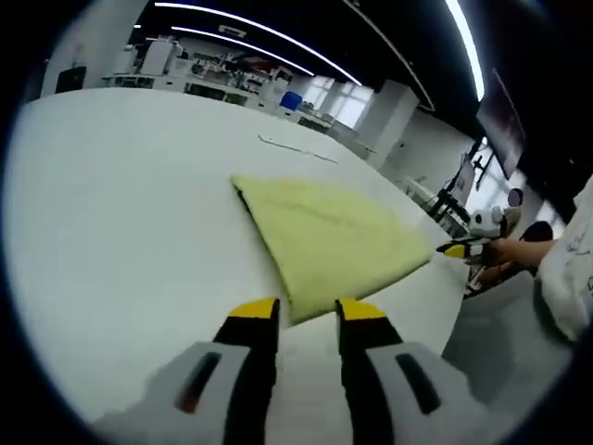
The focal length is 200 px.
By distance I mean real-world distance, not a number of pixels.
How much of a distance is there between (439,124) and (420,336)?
578.1cm

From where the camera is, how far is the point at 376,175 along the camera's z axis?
0.891m

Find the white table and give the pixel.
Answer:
(120,213)

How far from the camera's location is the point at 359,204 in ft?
1.342

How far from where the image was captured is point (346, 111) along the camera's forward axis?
17.672 ft

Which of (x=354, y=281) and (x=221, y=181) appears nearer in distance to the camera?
(x=354, y=281)

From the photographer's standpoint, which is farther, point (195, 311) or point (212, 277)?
point (212, 277)

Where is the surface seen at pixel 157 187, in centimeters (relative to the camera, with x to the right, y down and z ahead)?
(-17.2, -3.5, 17.8)

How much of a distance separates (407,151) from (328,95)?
3.393 metres

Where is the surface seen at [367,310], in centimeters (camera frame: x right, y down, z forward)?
(3.3, 4.9, 9.3)

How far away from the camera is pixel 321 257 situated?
200 millimetres

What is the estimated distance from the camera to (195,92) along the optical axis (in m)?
2.271

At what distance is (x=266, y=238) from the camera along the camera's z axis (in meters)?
0.190

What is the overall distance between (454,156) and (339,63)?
4050 millimetres

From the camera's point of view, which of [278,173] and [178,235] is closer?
[178,235]

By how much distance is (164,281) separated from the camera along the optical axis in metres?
0.112

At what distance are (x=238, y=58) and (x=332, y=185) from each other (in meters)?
6.589

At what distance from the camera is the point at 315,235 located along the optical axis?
0.231 metres
